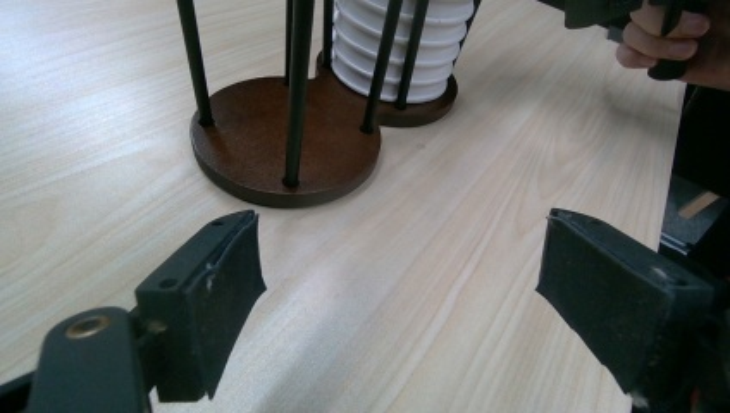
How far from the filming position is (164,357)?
0.220 ft

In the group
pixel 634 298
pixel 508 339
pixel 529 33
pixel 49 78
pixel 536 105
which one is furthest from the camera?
pixel 529 33

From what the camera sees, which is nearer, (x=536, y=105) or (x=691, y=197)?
(x=536, y=105)

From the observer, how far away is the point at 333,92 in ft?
0.812

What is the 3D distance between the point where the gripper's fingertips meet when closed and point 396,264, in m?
0.072

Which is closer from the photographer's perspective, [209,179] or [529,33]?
[209,179]

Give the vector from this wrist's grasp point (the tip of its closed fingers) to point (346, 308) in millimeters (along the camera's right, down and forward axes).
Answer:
(-18, 37, 49)

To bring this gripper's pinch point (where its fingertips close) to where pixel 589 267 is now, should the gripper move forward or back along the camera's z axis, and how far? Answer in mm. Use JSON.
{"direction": "back", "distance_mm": 38}

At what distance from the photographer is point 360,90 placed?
24.8cm

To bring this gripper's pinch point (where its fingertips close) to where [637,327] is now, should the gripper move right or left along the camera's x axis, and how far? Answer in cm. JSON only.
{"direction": "right", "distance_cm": 3.8}

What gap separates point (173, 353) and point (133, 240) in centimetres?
12.0

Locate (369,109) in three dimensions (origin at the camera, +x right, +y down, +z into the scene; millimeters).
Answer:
(2, -56, 214)

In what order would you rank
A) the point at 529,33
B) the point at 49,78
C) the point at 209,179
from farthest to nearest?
the point at 529,33 > the point at 49,78 > the point at 209,179

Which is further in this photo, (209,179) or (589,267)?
(209,179)

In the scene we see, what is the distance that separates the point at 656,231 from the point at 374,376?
0.681ft

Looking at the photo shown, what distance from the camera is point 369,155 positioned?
213 mm

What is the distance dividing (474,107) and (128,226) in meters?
0.243

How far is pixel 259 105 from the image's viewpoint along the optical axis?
225 mm

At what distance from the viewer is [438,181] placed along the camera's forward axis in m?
0.226

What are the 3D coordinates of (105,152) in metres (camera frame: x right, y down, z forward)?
(-0.136, -0.029, 0.194)

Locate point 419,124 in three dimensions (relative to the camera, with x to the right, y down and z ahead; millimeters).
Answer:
(37, -57, 258)

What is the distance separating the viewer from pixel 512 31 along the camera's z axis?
40.6 cm

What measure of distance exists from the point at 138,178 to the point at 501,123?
24.3 cm

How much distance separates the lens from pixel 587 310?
0.077 m

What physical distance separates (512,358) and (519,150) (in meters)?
0.154

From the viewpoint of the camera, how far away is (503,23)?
1.376ft

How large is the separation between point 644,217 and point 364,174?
18.7 centimetres
